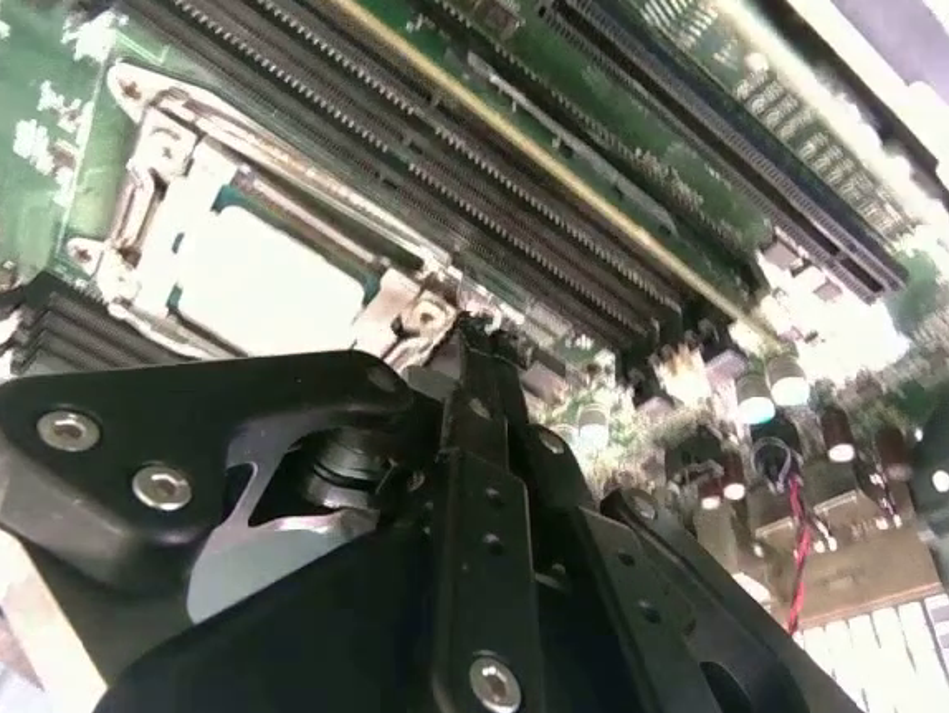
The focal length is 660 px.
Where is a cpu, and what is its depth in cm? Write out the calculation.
Location: (260, 273)
Opposite edges: (185, 246), (349, 342)
Size in the image = sqrt((349 - 185)^2 + (342 - 246)^2) = 190 px
Actual size: about 4.6 cm
Depth = focal length * actual size / size in the image = 660 * 4.6 / 190 = 16.0 cm
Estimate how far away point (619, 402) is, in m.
0.179
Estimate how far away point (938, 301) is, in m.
0.139
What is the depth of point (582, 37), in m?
0.106
